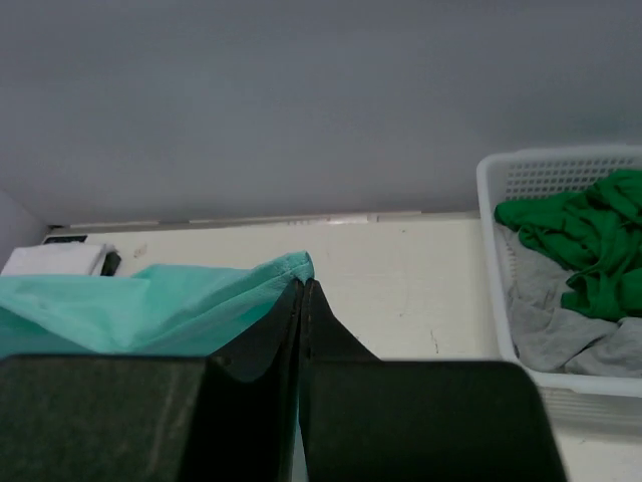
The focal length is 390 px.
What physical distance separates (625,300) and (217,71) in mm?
586

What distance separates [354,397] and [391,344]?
0.542 m

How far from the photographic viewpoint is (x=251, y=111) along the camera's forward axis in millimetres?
577

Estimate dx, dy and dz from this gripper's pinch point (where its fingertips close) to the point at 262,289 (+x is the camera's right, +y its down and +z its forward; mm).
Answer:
(-16, 0, 1)

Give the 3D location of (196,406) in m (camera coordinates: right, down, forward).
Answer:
(-0.011, 0.013, 0.033)

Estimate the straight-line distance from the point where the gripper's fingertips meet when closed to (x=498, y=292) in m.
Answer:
0.372

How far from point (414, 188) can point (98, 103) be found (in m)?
0.518

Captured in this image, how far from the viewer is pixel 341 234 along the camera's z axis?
0.691 m

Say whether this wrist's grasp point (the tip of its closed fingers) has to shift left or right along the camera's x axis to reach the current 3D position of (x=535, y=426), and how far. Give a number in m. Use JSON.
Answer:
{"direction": "right", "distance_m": 0.023}

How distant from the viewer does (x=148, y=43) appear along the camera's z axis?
1.667 feet

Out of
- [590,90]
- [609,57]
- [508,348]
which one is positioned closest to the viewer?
[508,348]

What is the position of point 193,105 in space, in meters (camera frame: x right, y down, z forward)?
(-0.190, -0.209, 0.580)

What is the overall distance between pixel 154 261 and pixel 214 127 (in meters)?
0.299

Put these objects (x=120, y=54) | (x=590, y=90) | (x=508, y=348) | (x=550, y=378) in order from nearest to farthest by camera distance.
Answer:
(x=550, y=378) → (x=508, y=348) → (x=590, y=90) → (x=120, y=54)

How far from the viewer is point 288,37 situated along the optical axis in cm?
48.1

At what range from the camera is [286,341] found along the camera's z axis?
3.51 inches

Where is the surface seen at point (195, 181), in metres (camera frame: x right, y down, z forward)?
(-0.230, -0.120, 0.714)

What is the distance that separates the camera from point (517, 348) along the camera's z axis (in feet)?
1.550

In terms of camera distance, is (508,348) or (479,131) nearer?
(508,348)

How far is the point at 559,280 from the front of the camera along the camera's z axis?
52.6 cm

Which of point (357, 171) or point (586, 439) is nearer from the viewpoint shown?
point (586, 439)

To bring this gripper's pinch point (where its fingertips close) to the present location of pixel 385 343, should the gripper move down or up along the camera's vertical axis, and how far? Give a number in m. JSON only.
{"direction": "down", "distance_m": 0.120}

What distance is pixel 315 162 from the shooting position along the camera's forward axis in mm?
640

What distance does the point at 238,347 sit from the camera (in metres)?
0.084

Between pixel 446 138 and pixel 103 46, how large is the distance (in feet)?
1.607

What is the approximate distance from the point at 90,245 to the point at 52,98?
0.260m
